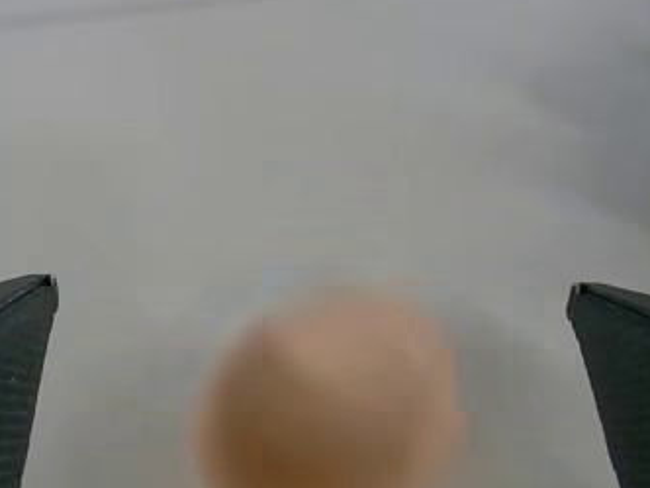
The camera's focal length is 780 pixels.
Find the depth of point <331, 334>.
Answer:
around 13.3 centimetres
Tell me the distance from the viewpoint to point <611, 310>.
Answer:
around 9.4 centimetres
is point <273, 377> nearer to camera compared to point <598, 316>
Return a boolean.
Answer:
false
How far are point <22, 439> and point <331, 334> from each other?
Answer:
around 5.9 centimetres
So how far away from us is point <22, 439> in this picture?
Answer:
around 8.6 centimetres
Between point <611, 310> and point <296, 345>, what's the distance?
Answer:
around 5.4 centimetres
